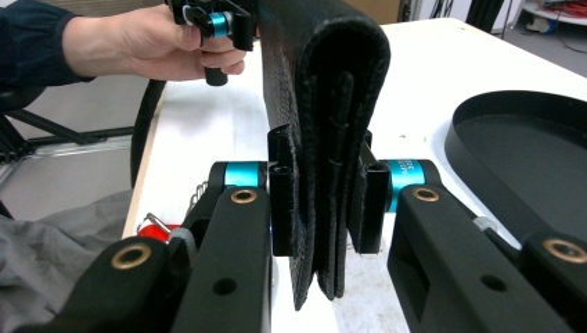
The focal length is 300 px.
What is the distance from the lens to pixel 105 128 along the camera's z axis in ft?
5.684

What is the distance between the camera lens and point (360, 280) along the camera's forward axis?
0.645ft

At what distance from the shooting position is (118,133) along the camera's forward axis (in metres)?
1.667

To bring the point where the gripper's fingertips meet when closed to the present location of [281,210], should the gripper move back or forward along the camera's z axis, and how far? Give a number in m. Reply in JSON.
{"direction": "back", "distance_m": 0.027}

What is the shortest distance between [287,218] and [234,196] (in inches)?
0.73

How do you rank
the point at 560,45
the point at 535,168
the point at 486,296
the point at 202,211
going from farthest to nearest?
the point at 560,45 > the point at 535,168 > the point at 202,211 > the point at 486,296

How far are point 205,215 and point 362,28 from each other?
5.9 cm

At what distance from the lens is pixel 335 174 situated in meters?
0.083

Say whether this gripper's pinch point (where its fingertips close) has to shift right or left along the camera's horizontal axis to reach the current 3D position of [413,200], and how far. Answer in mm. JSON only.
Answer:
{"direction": "right", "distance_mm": 21}

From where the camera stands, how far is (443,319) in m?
0.057

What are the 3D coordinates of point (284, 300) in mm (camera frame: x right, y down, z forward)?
(-6, 85, 190)

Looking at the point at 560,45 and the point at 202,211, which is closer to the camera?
the point at 202,211

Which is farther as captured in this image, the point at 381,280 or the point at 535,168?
the point at 535,168

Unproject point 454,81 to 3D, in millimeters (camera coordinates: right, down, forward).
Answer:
(211, -111, 391)

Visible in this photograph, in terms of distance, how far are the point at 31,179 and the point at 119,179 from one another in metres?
0.463

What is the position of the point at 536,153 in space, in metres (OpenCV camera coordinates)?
(0.227, -0.012, 0.279)

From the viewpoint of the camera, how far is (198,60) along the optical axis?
327mm

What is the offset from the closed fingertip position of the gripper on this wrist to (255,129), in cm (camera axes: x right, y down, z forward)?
(-5.1, -4.7, 22.1)

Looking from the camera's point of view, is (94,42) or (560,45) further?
(560,45)

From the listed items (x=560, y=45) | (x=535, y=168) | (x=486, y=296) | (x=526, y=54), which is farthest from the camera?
(x=560, y=45)

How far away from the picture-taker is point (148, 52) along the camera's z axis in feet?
0.999

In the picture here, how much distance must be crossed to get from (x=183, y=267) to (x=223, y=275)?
0.061ft

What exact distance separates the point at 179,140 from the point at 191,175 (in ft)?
0.204

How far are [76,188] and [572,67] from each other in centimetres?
280.9

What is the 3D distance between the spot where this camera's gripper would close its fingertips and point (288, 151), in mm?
26

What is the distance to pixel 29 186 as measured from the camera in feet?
4.724

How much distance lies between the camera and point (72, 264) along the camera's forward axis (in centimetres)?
32.0
